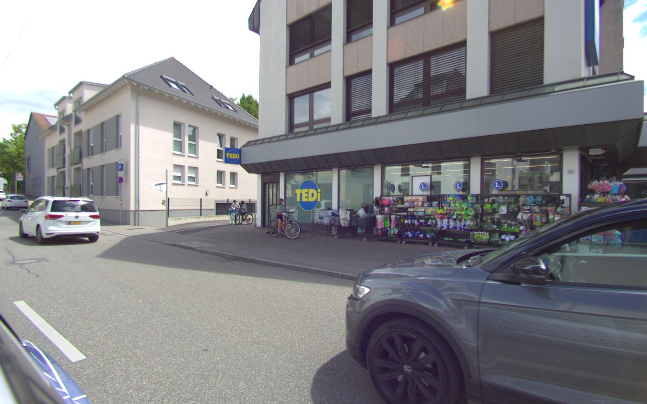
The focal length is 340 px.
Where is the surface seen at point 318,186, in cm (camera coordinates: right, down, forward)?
(-1, -58, 1362)

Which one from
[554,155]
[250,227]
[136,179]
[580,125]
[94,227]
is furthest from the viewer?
[136,179]

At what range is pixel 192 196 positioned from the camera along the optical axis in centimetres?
2421

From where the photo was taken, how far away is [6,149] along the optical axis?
64.9m

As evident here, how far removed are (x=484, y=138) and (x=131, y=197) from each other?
19076 millimetres

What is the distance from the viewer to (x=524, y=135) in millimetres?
7918

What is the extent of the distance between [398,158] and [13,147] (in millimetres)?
83261

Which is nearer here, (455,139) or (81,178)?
(455,139)

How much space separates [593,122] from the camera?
6962 mm

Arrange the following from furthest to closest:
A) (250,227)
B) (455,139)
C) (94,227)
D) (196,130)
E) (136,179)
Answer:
1. (196,130)
2. (136,179)
3. (250,227)
4. (94,227)
5. (455,139)

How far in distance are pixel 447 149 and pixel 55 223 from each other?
12224 mm

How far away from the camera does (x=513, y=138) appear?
8.08 metres

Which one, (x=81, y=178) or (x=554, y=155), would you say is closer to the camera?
(x=554, y=155)

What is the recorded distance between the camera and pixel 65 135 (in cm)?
3071

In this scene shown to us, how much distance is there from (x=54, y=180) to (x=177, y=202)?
21.2 meters

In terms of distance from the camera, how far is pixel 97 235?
37.5 feet

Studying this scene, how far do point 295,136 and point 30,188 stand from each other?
209 feet

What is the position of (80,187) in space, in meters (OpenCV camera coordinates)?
(-18.72, -1.04, 26.48)

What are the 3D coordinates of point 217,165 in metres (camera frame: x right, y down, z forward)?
(-7.99, -2.70, 26.55)

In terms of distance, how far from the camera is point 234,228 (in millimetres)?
16365

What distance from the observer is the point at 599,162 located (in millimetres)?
9795

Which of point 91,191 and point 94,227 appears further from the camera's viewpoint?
point 91,191

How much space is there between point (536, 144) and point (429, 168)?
6381 mm
